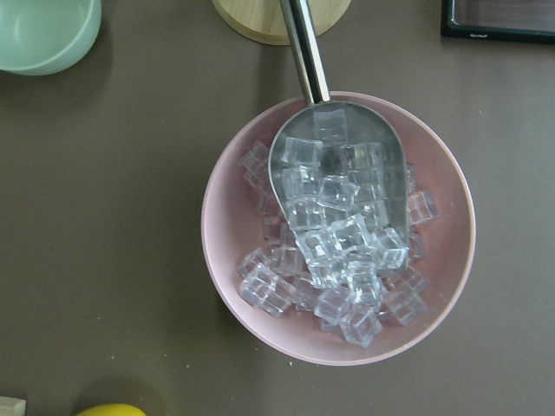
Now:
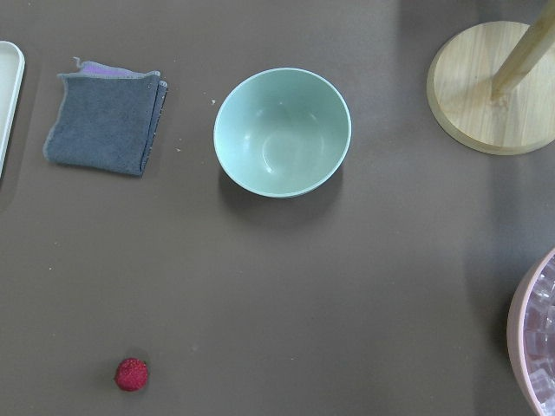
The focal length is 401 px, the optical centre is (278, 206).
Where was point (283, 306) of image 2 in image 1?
[42, 191]
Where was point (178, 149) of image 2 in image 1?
out of view
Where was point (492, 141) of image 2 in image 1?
[261, 28]
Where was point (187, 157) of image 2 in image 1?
out of view
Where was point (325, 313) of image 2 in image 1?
[84, 198]
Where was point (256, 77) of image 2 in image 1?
out of view
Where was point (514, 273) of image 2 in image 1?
hidden
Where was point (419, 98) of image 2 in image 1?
out of view
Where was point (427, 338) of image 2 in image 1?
[180, 222]
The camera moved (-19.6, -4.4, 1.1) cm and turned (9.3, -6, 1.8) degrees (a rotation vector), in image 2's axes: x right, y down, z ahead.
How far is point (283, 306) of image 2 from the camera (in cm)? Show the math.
Match in image 1: (42, 191)
Lens distortion: small
With the camera's turn undone = (42, 191) rotated by (-9.3, 6, -1.8) degrees = (94, 262)
Shift in x = 94 - 283 = -189 px
Pixels from centre = 94 - 278 = -184 px
Depth = (focal length · move right - pixels from centre · move ahead) / shift = (401 · (-19.6) - (-184) · 1.1) / (-189) = (-7859.6 - (-202.4)) / (-189) = -7657.2 / (-189) = 40.5 cm
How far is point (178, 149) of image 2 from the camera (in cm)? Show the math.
Match in image 1: out of view, so can't triangulate
Depth by eye ≈ 46.1 cm
